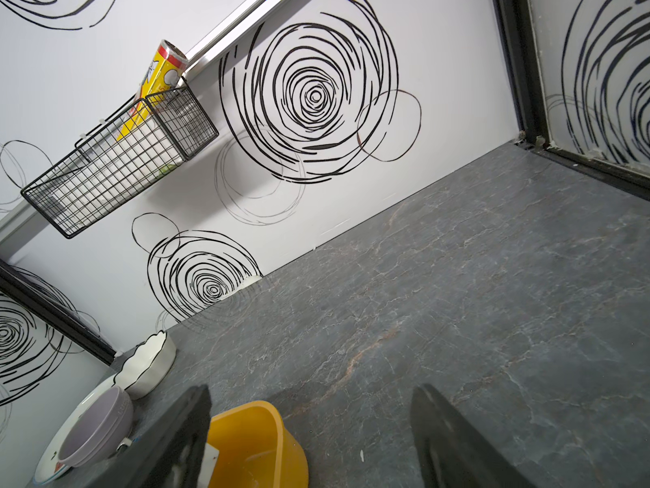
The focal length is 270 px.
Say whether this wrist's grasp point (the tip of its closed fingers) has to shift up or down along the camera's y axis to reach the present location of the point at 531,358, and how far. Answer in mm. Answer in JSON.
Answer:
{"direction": "down", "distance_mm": 42}

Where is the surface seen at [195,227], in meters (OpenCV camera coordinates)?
(-0.312, -0.036, 0.635)

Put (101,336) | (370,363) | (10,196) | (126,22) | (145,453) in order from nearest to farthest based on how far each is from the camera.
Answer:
(145,453) < (370,363) < (126,22) < (10,196) < (101,336)

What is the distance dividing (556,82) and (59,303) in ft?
4.04

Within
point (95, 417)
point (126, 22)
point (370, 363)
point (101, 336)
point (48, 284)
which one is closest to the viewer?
point (370, 363)

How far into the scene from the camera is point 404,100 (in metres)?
0.50

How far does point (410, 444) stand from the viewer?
9.53 inches

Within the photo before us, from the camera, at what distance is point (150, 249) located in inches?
26.19

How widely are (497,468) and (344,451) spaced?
24.7cm

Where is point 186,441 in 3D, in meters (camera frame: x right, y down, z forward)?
(-0.040, 0.053, 0.077)

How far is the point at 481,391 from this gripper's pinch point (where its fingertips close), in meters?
0.22

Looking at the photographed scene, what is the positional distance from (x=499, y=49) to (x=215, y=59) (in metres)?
0.47

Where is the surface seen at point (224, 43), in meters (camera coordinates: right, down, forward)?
(-0.166, -0.307, 0.438)

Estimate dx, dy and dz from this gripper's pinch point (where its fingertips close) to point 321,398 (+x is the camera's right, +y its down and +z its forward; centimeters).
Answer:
(-0.1, 11.9, 22.7)

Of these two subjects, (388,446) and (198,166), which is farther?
(198,166)

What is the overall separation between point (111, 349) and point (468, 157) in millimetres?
1093

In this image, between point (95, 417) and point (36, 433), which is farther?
point (36, 433)

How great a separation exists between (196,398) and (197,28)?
552 mm

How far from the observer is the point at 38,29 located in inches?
17.47

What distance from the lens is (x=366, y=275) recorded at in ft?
1.45

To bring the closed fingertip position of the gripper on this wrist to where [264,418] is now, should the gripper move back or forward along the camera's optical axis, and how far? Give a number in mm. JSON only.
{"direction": "forward", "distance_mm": 184}

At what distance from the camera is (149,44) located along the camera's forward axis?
1.489 feet

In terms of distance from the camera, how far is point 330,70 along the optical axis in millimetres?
485

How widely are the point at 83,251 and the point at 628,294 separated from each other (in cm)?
97.9

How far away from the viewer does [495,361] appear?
257 millimetres

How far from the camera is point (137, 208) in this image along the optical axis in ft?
2.02

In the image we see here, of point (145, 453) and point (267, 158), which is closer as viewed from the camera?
point (145, 453)
